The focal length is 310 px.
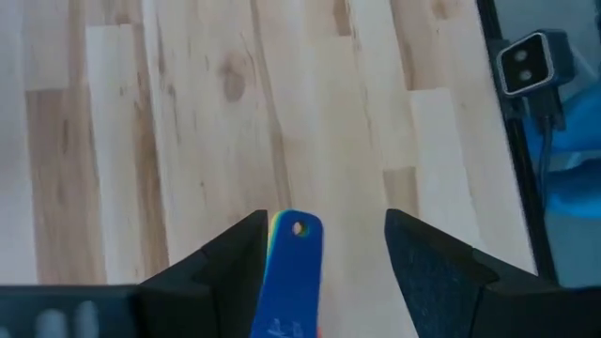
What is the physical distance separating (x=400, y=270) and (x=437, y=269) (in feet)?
0.070

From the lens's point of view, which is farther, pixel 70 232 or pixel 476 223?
pixel 476 223

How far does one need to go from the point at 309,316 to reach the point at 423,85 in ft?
0.739

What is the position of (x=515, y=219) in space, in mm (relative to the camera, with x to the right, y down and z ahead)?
(201, 45, 284)

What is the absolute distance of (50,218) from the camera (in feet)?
0.718

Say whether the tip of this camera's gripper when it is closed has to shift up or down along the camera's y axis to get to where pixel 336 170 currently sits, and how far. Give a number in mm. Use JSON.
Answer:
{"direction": "up", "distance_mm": 20}

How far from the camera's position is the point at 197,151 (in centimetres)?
24.2

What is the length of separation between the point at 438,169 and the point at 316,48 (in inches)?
6.10

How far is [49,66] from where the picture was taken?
231 mm

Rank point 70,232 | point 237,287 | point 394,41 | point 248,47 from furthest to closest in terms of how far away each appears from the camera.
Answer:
point 394,41
point 248,47
point 70,232
point 237,287

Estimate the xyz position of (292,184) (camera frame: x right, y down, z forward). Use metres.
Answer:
(-0.008, 0.011, 0.252)

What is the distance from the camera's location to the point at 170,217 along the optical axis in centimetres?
23.3

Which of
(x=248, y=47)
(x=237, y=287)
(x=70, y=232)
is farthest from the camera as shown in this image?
(x=248, y=47)

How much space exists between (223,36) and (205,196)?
0.137 metres

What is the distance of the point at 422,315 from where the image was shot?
81mm

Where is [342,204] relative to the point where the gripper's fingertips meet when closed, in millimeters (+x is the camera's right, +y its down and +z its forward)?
(23, 8, 148)

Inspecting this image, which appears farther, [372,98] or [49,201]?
[372,98]

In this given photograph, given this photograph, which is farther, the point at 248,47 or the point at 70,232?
the point at 248,47

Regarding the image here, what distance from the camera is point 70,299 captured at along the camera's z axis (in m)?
0.035

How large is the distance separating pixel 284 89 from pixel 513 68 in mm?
210

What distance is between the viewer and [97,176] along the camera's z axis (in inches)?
8.96

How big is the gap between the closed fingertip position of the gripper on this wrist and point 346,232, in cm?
15.2

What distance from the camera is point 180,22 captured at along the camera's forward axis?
25.3 cm

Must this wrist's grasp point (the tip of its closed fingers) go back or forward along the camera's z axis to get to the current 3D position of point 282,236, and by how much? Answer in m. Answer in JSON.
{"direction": "forward", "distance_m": 0.074}

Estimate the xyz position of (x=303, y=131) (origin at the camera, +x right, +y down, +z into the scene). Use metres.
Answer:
(0.001, -0.034, 0.259)

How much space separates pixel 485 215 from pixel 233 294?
28.0cm

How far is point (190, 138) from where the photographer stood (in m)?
0.243
